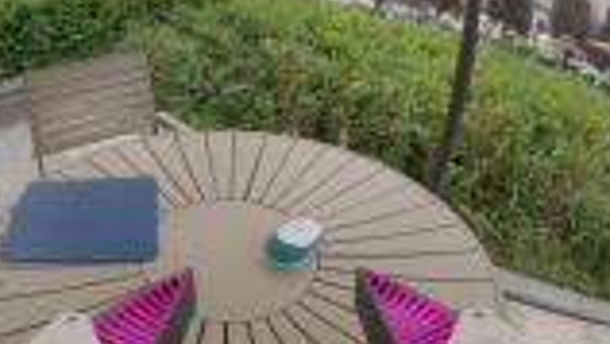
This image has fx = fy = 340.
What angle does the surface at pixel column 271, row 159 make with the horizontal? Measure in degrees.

0 degrees.

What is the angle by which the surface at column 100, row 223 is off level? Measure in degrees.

1 degree.

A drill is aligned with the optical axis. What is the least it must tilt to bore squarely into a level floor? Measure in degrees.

60 degrees.

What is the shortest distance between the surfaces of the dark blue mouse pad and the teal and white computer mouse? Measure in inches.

6 inches.

